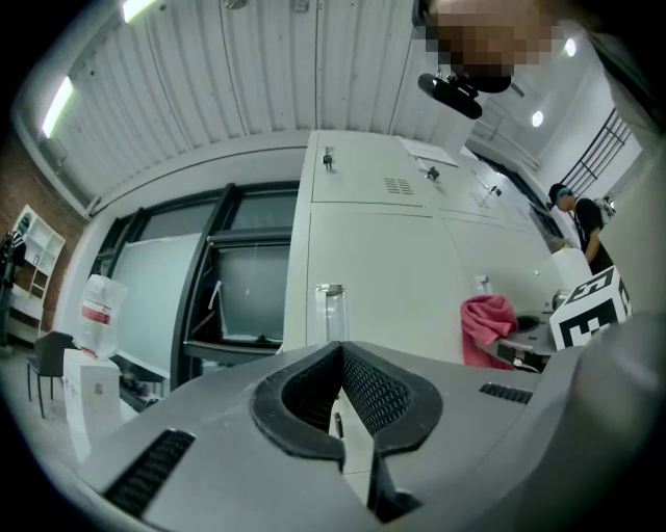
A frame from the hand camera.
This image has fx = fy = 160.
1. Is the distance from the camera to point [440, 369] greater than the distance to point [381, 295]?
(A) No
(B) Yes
A
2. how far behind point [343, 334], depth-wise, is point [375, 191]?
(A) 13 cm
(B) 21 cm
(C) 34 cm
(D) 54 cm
A
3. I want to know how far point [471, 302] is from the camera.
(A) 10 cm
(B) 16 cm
B
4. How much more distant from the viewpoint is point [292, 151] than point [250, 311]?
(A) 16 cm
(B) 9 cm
A
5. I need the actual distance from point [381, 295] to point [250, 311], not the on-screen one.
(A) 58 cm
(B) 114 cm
B
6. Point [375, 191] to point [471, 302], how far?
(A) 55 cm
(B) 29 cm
B
